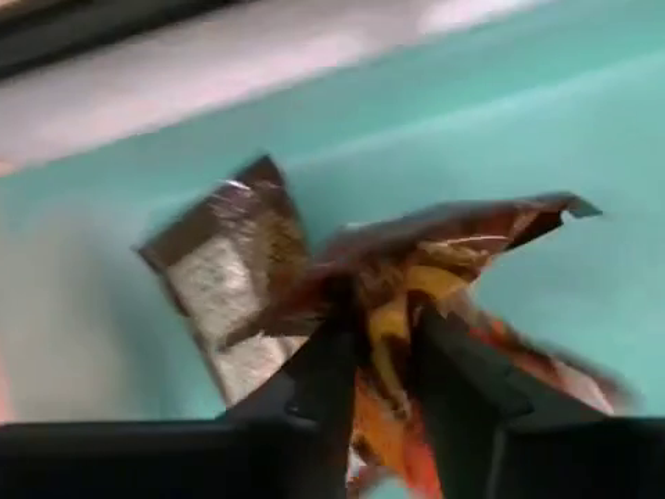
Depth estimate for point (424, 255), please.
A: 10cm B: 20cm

A

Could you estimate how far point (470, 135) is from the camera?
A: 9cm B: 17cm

B

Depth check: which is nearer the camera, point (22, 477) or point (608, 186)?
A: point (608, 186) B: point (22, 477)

B

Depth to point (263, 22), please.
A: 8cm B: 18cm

B

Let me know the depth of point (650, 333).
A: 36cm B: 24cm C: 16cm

C

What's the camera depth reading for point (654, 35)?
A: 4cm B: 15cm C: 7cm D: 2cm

B

